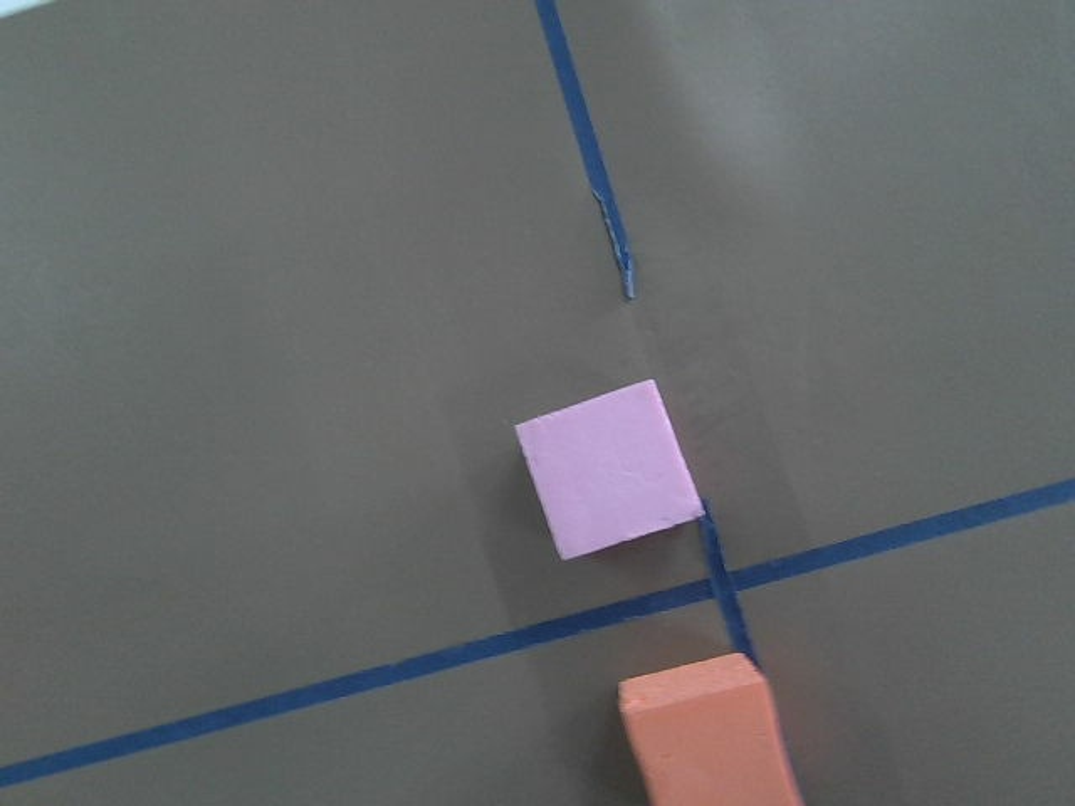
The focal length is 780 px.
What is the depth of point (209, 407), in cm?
40.4
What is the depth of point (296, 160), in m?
0.413
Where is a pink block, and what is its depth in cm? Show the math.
Position in the image: (613, 482)
Opposite edges: (539, 495), (677, 446)
Size in the image = sqrt((677 - 539)**2 + (495 - 446)**2) = 146 px
Physical size ~ 6.1 cm
Distance = focal length * physical size / size in the image = 780 * 6.1 / 146 = 32.6 cm
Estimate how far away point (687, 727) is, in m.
0.312
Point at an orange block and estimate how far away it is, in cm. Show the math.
Position in the image: (702, 726)
Opposite edges: (638, 763), (777, 725)
Size in the image = sqrt((777 - 638)**2 + (763 - 725)**2) = 144 px
Physical size ~ 5.8 cm
Distance = focal length * physical size / size in the image = 780 * 5.8 / 144 = 31.4 cm
